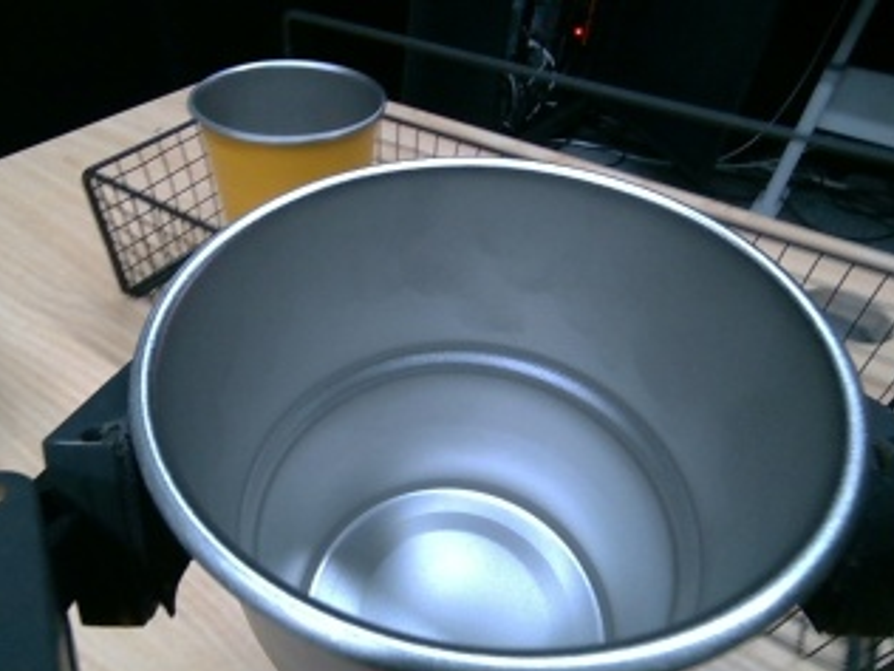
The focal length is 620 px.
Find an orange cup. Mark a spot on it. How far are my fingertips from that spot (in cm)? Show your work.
Where the fingertips would meet: pixel (457, 375), depth ~ 11.2 cm
Orange cup: pixel (287, 120), depth ~ 31.2 cm
Ahead = object depth - fingertip depth = 31.2 - 11.2 = 20.0 cm
Right of the fingertips ~ -7.1 cm
Down from the fingertips ~ -11.8 cm
Straight-line distance = sqrt(ahead**2 + right**2 + down**2) = sqrt(20.0**2 + (-7.1)**2 + (-11.8)**2) = 24.3 cm
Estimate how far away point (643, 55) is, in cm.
172.1
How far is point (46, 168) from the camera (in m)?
0.447
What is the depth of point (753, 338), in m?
0.084
